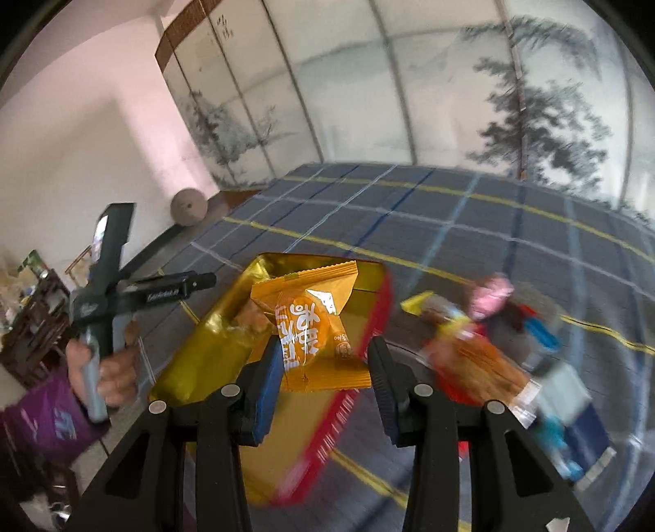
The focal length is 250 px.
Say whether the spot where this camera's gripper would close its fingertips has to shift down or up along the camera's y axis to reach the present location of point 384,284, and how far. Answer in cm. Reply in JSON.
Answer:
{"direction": "up", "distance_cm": 3.1}

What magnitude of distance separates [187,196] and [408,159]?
8.355ft

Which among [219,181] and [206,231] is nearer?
[206,231]

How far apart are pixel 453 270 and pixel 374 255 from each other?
10.6 cm

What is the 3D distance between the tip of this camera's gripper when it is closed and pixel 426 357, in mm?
110

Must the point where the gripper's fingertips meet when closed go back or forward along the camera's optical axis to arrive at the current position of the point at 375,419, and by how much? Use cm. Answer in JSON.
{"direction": "forward", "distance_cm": 4.7}

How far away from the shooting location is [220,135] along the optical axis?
158.0 centimetres

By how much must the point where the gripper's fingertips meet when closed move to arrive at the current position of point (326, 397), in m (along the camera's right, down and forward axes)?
(-0.002, 0.068, 0.075)

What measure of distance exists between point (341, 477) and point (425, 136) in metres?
1.11

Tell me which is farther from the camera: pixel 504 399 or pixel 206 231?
pixel 206 231

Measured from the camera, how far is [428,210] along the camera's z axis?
374 mm

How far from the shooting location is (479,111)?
2.057 ft

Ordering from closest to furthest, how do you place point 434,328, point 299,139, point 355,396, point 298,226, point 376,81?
point 355,396 < point 434,328 < point 298,226 < point 376,81 < point 299,139

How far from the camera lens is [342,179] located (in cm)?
57.0

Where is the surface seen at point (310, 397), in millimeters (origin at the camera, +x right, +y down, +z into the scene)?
(-14, 107, 207)

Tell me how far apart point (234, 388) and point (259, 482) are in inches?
6.12

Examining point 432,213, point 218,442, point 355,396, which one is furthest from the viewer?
point 432,213

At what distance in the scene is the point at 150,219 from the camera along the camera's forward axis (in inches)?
93.54

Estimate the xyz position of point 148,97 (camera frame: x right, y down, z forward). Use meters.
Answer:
(-2.049, -2.077, 1.767)

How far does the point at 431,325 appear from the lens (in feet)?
0.73

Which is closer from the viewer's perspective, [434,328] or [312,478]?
[312,478]

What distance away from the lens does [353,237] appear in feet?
1.23

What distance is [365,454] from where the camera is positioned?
0.16 m

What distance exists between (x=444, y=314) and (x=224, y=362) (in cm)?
23.7

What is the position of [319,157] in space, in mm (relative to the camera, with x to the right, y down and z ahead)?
(-36, -655, 1258)

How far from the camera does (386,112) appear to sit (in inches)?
34.88

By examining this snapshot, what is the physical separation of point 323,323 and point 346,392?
0.290 feet
